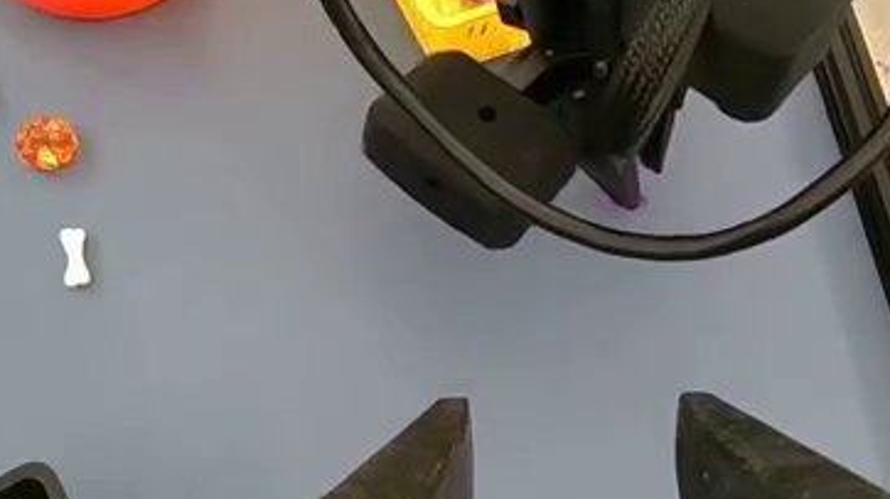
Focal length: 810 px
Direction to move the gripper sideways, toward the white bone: left.
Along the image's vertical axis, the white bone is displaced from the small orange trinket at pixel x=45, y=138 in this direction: down.
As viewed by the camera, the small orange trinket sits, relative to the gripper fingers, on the left.
